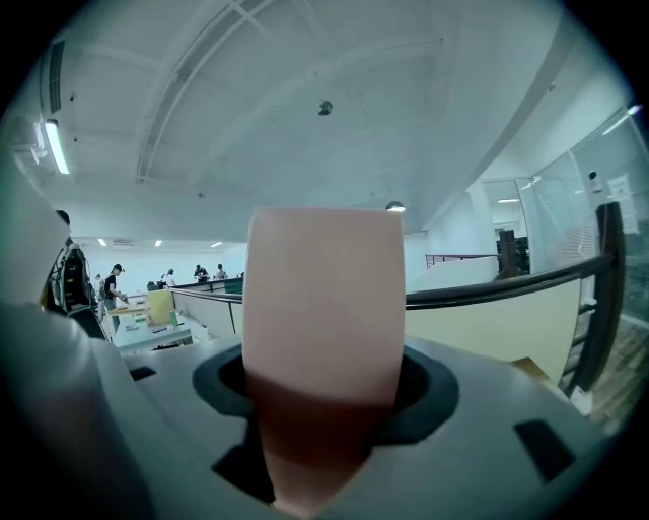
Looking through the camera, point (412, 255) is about 6.1 metres away.
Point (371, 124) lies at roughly 2.1 metres from the camera.
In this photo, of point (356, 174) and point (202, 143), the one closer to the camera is point (202, 143).
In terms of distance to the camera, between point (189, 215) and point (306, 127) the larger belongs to point (189, 215).
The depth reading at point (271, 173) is 3.3 metres.
